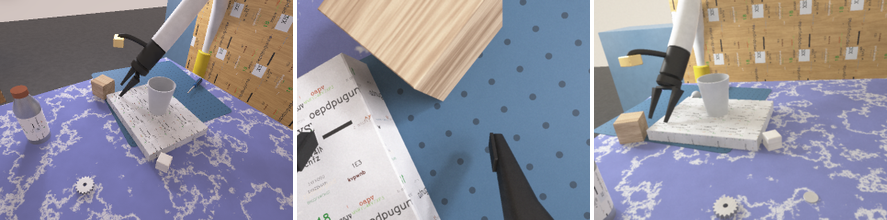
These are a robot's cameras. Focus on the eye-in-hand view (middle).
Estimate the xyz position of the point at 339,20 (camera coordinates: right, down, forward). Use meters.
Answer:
(-0.041, -0.036, 0.114)

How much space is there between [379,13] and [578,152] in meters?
0.117

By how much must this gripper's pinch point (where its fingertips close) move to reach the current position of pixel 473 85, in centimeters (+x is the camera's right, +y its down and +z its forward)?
(3.6, -2.8, 1.8)

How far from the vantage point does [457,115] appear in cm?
15.6

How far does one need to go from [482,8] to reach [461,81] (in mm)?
54

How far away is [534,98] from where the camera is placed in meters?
0.147

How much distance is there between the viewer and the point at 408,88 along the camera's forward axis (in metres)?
0.163

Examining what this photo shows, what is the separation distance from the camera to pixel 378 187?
0.439ft

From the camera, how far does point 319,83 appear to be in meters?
0.144

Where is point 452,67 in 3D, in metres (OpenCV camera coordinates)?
(0.004, -0.020, 0.128)

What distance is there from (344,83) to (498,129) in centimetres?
8.3

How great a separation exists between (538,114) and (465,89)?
4.2 cm

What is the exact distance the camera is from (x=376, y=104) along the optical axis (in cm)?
15.1

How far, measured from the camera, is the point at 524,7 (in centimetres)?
15.1

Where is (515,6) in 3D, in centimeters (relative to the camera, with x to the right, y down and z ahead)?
(4.0, -5.8, 15.2)

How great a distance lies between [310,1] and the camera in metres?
0.181

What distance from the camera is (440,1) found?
10.6 centimetres

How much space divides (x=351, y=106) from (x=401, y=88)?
34 mm

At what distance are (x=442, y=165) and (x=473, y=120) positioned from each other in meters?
0.030

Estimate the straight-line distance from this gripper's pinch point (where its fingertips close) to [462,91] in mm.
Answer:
43
